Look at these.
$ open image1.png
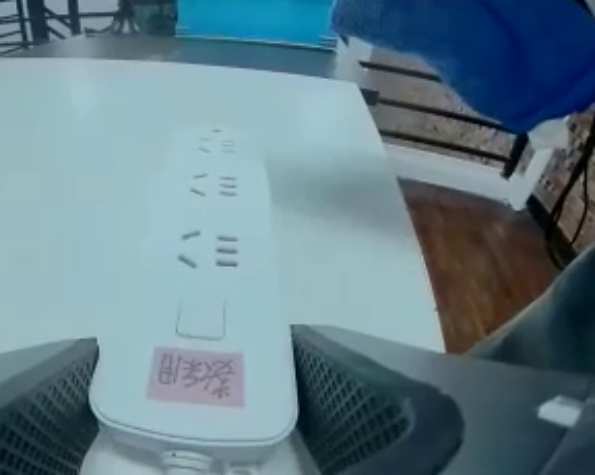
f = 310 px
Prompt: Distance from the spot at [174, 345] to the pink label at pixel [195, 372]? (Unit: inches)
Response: approximately 0.4 inches

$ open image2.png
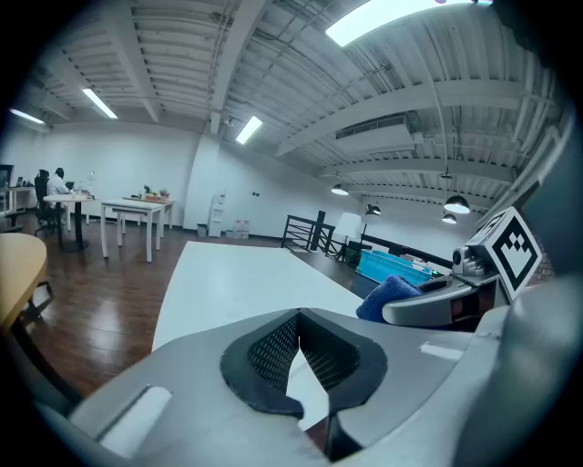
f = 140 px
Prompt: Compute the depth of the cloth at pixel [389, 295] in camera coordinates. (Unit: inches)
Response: approximately 5.3 inches

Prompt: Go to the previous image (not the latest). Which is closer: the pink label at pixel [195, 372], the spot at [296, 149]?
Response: the pink label at pixel [195, 372]

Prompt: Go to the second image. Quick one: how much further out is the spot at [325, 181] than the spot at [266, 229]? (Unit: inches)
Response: approximately 25.5 inches

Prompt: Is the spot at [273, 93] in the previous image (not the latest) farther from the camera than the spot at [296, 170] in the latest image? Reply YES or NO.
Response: NO

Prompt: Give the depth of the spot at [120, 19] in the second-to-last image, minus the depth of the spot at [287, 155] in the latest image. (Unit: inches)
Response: -134.1 inches

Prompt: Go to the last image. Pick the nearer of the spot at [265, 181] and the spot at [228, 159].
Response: the spot at [228, 159]

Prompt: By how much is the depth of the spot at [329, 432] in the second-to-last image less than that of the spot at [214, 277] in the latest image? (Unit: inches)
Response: 12.3 inches

